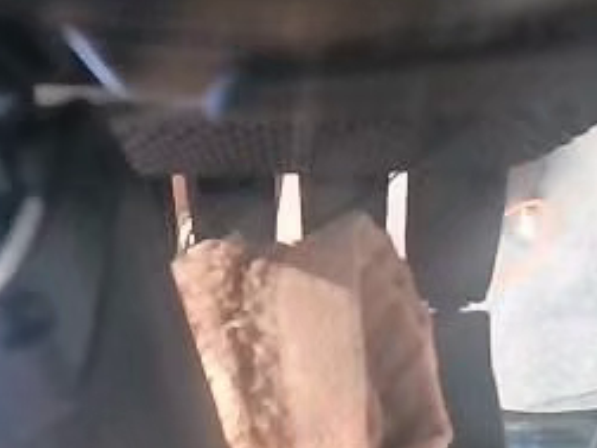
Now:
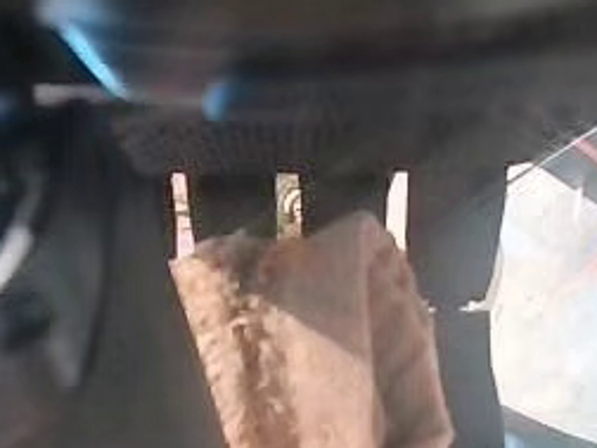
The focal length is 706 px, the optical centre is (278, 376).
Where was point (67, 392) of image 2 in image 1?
on the gripper
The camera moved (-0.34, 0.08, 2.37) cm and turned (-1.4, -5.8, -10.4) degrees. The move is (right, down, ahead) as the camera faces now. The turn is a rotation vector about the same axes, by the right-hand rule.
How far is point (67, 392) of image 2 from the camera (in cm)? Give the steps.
In image 1: it moves with the camera, so can't triangulate
Estimated depth ≈ 5.6 cm
